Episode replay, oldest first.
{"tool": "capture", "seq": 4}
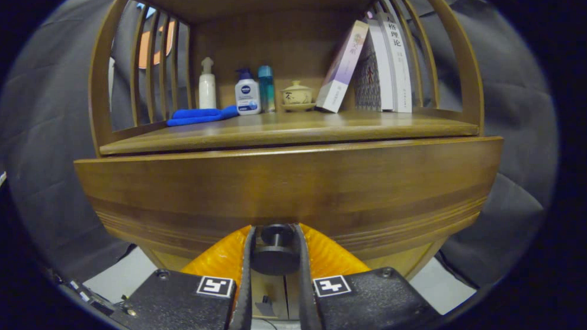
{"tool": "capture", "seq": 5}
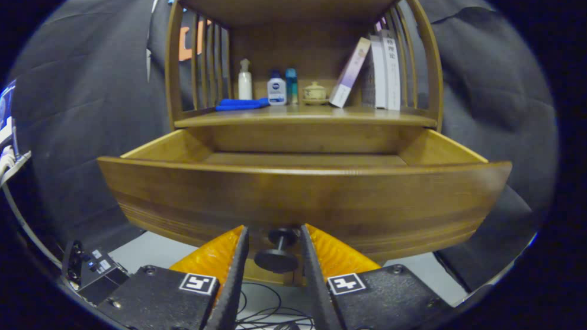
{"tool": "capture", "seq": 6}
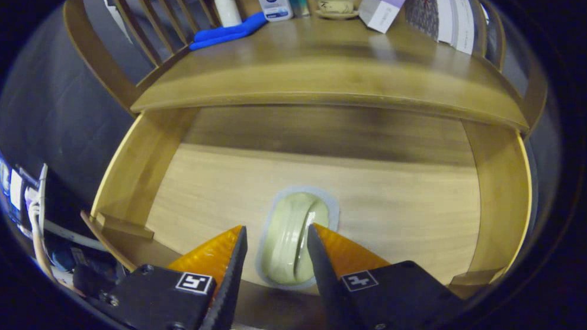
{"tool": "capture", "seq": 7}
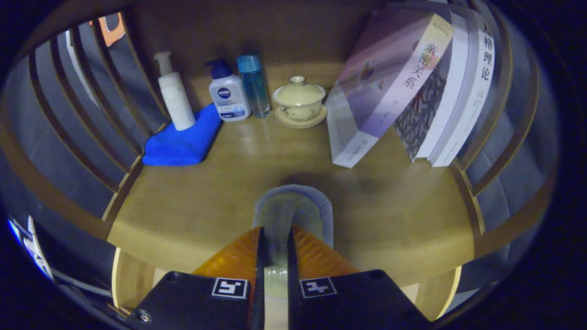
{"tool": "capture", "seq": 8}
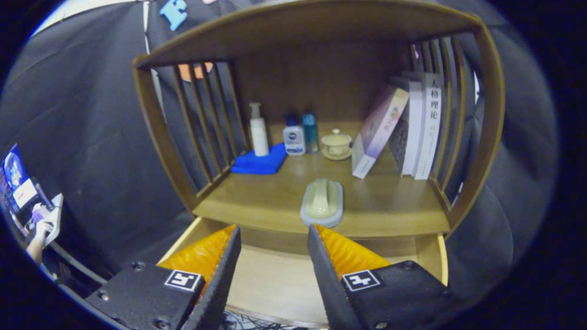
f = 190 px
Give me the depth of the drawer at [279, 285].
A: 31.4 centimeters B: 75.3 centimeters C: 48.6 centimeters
A: 31.4 centimeters
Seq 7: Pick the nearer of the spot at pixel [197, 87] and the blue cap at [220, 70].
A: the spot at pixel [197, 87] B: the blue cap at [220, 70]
B: the blue cap at [220, 70]
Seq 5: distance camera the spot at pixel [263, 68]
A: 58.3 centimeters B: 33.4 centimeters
A: 58.3 centimeters
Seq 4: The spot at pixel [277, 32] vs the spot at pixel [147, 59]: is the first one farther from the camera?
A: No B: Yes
B: Yes
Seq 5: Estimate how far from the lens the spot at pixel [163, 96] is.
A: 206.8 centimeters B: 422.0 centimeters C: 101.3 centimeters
C: 101.3 centimeters
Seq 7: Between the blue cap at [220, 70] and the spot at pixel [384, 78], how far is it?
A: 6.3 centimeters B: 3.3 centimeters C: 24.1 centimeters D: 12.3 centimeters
C: 24.1 centimeters
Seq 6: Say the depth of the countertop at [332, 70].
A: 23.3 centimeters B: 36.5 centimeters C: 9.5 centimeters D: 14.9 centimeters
D: 14.9 centimeters
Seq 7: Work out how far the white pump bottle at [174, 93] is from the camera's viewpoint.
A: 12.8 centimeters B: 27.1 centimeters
B: 27.1 centimeters
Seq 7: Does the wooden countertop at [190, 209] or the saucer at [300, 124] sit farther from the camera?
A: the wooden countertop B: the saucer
B: the saucer
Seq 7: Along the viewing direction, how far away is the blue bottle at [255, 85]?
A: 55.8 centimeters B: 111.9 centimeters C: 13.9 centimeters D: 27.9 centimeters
D: 27.9 centimeters
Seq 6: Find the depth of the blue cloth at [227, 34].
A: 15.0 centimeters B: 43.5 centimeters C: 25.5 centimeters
C: 25.5 centimeters
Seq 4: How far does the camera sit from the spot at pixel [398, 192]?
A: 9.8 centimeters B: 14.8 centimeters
B: 14.8 centimeters
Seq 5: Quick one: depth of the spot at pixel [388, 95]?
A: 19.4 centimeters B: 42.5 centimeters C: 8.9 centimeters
B: 42.5 centimeters
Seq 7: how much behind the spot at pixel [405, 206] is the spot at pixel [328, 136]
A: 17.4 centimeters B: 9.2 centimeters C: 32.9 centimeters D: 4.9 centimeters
B: 9.2 centimeters
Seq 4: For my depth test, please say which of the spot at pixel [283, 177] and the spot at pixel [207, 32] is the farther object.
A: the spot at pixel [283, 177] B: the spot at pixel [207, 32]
B: the spot at pixel [207, 32]
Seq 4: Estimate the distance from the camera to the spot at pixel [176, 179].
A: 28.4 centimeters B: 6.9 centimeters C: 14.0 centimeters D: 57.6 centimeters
C: 14.0 centimeters
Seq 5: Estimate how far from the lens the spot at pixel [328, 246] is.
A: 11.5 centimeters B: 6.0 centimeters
A: 11.5 centimeters
